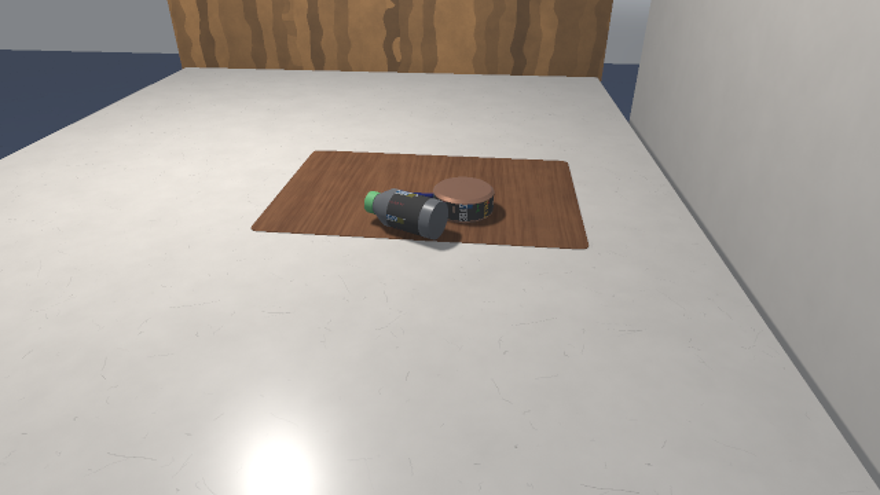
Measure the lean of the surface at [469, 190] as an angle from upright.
About 90 deg.
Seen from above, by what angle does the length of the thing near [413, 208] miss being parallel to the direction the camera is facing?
About 60 deg.
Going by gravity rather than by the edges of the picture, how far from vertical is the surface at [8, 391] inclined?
About 90 deg.
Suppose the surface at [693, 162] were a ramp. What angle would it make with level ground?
About 90 deg.
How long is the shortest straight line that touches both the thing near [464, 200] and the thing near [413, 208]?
About 2 cm.
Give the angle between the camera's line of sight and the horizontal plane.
About 30 deg.
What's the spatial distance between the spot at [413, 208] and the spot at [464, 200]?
About 8 cm.
